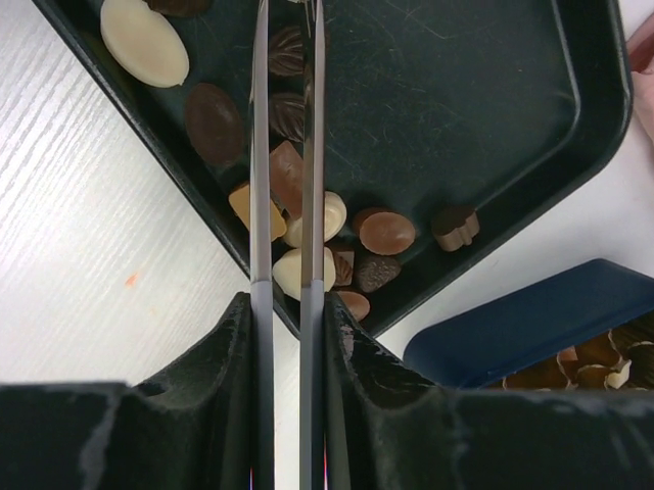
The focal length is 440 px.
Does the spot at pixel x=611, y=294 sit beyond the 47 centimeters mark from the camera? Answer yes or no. No.
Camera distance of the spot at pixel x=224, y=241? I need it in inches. Close to 8.2 inches.
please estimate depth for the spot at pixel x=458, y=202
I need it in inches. It's 10.9 inches away.
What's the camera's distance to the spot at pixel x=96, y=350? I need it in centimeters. That's 22.7 centimeters.
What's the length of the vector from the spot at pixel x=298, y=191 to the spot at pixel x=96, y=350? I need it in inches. It comes to 5.4 inches.
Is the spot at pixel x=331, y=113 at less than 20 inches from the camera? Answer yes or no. Yes.
